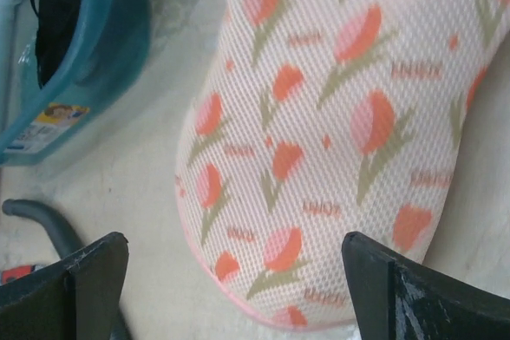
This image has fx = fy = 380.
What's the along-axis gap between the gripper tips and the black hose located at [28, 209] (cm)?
The axial distance from the jaws to the black hose located at [28, 209] is 20.9 cm.
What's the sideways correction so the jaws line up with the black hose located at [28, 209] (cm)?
Measured left/right from the fingertips, the black hose located at [28, 209] sits 26.8 cm left.
